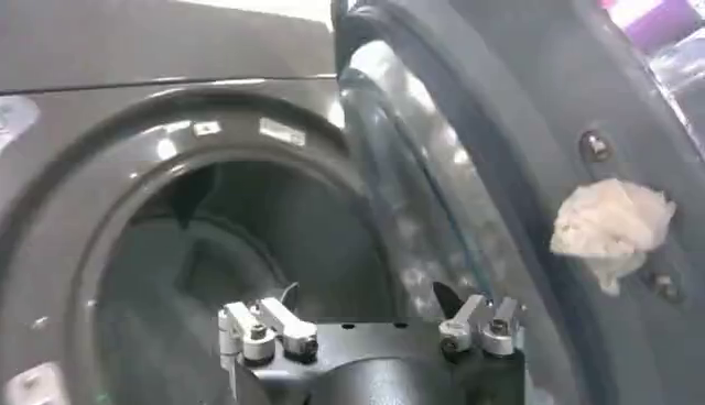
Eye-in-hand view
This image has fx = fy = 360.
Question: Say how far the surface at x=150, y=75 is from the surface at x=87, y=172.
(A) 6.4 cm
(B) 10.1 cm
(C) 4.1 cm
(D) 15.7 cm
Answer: (D) 15.7 cm

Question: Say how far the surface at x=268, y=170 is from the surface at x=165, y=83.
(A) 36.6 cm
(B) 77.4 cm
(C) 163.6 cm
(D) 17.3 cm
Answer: (D) 17.3 cm

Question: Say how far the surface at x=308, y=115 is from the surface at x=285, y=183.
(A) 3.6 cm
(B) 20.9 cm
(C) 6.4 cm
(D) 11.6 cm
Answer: (D) 11.6 cm

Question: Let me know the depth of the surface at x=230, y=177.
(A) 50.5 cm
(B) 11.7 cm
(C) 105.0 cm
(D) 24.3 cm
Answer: (A) 50.5 cm

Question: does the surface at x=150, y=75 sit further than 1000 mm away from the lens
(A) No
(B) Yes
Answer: (A) No

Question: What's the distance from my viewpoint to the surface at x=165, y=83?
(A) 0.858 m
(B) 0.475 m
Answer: (B) 0.475 m

